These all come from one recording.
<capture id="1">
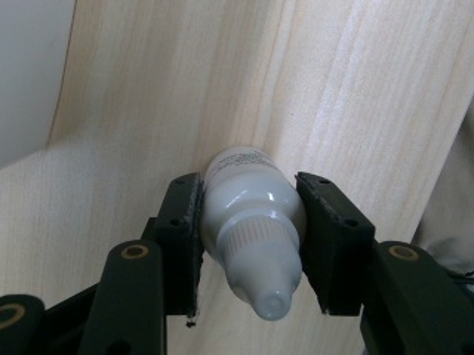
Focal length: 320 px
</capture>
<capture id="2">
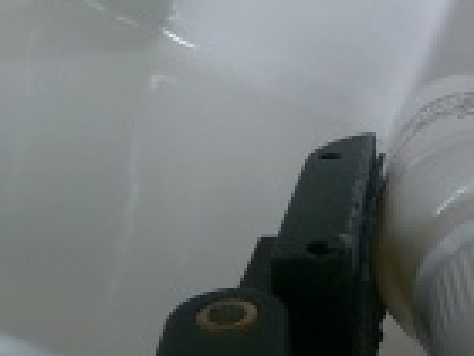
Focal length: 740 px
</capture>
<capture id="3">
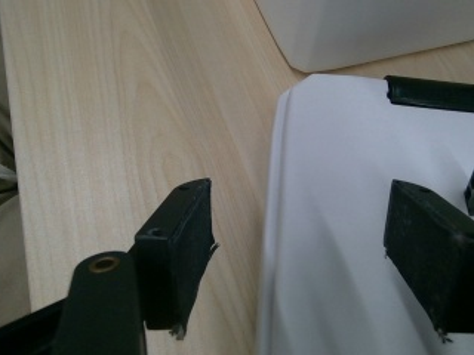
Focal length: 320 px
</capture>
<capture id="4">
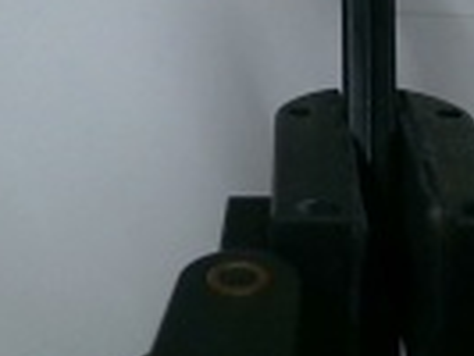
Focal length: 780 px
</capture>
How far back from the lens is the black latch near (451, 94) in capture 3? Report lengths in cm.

15.4

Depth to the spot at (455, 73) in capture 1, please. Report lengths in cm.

13.1

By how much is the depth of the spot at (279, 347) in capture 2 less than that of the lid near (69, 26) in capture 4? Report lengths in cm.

6.6

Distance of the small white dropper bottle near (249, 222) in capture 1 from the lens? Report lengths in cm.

7.8

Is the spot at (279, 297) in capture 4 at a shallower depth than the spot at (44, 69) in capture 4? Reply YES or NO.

YES

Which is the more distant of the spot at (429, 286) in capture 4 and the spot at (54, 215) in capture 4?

spot at (54, 215) in capture 4

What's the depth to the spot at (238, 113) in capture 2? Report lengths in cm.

21.1

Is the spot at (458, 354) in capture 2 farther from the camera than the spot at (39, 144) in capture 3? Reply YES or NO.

NO

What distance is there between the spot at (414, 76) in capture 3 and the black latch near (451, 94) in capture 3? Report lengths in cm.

5.2

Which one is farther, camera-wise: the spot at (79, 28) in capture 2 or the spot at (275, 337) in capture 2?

spot at (79, 28) in capture 2

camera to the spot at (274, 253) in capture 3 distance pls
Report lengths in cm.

13.0

